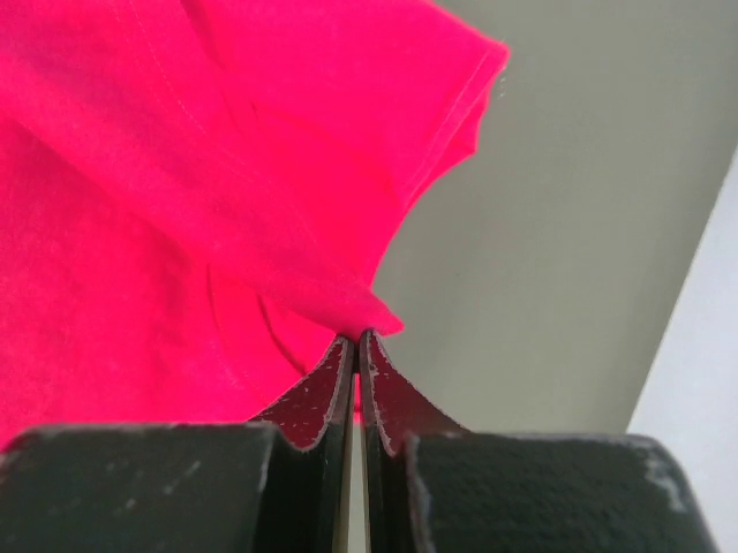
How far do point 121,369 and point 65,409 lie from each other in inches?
1.01

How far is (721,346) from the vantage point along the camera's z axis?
0.338 m

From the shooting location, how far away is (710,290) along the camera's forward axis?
1.127ft

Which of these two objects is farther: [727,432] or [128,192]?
[727,432]

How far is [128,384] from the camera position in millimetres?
185

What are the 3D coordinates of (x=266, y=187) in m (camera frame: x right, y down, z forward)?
(-0.041, -0.038, 0.183)

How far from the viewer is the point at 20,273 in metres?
0.168

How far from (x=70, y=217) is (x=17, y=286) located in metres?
0.032

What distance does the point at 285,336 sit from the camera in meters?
0.208

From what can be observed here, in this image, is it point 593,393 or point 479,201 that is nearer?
point 479,201

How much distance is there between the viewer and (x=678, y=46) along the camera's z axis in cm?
28.8

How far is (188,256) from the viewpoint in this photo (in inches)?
7.47

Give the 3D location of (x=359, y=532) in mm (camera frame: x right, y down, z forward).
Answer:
(-5, 136, 241)

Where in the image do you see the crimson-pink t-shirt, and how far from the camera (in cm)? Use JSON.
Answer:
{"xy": [163, 173], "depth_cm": 16.5}

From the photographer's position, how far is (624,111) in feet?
0.909

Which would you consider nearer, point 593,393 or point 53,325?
point 53,325

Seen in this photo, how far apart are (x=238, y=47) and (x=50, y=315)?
129mm

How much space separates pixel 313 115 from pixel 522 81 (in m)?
0.123
